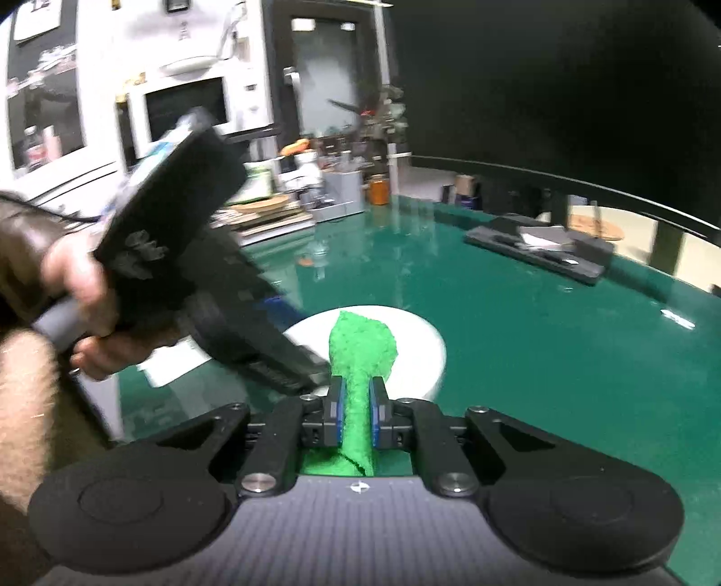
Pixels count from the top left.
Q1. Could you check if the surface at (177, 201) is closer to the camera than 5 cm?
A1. no

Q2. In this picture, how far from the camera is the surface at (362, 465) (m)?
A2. It's about 0.104 m away.

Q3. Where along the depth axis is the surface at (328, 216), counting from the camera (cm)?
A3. 66.8 cm or so.

